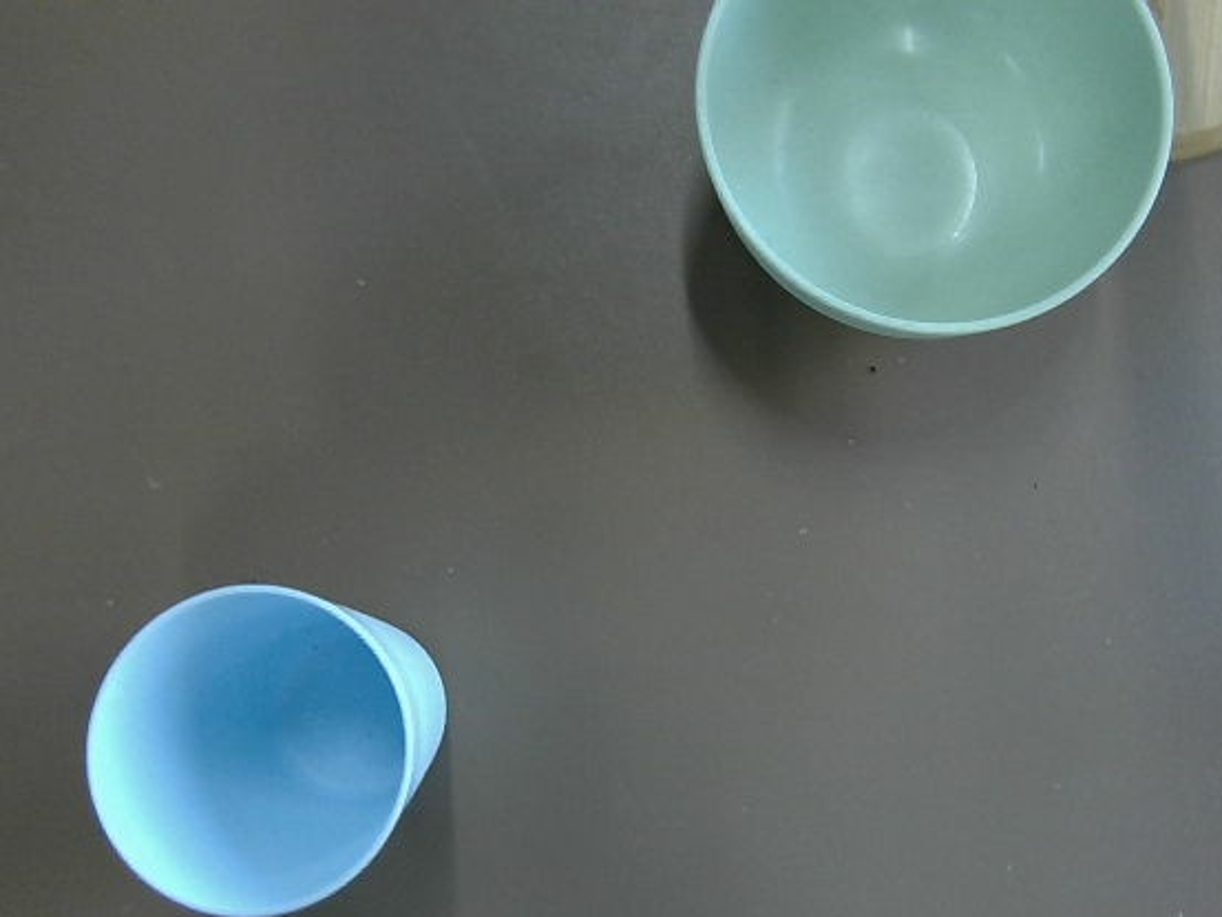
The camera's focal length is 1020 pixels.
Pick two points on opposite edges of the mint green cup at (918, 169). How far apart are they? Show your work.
Physical span: about 12.8 cm
Opposite edges: (708, 169), (1165, 169)
Apparent span = 1165 - 708 = 457 px
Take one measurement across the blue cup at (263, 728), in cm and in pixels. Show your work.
Physical span: about 9.0 cm
Opposite edges: (177, 901), (326, 602)
Apparent span = sqrt((326 - 177)^2 + (901 - 602)^2) = 334 px
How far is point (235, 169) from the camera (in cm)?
33.5
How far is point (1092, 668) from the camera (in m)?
0.332
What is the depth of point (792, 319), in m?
0.337
